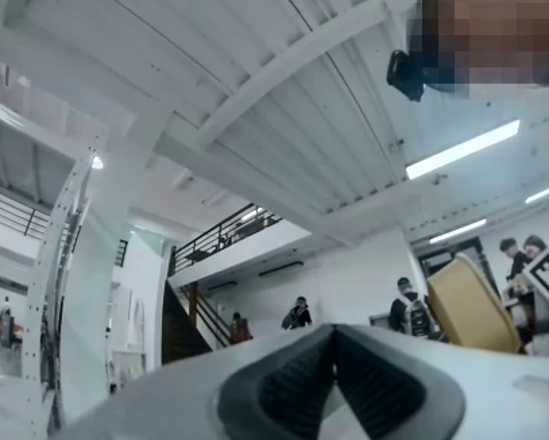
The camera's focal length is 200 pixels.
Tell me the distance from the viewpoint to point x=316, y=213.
~10.0 ft
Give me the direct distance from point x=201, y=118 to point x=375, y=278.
~12.6 ft
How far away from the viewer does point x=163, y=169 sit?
~25.0 ft
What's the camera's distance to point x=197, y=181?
~26.3 ft
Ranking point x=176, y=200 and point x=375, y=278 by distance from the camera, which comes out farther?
Point x=176, y=200
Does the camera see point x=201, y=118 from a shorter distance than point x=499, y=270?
Yes
